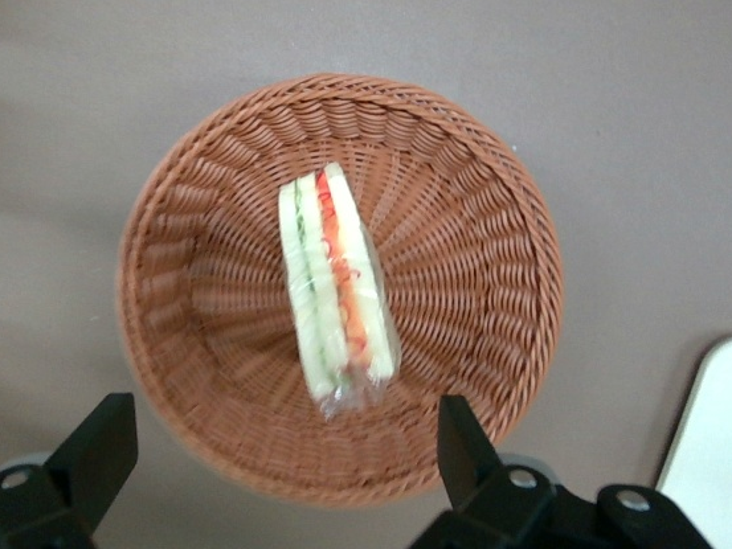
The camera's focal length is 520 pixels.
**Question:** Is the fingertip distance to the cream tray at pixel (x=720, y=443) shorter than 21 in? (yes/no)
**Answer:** yes

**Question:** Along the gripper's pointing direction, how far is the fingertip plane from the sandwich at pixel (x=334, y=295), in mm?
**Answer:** 118 mm

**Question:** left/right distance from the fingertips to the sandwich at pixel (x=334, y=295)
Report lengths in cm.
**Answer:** right: 1.5 cm

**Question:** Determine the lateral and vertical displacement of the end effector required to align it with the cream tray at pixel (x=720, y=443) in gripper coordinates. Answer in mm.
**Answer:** right: 324 mm, down: 149 mm

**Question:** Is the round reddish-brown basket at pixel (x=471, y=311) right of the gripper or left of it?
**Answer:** right

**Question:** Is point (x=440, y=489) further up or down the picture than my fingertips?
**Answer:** down

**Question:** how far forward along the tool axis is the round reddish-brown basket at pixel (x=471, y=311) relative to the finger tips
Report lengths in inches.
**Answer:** 8.2 in

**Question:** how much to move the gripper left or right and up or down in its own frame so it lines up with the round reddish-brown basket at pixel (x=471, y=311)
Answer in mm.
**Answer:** right: 117 mm, down: 36 mm

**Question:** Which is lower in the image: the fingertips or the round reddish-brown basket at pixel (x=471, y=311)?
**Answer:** the fingertips

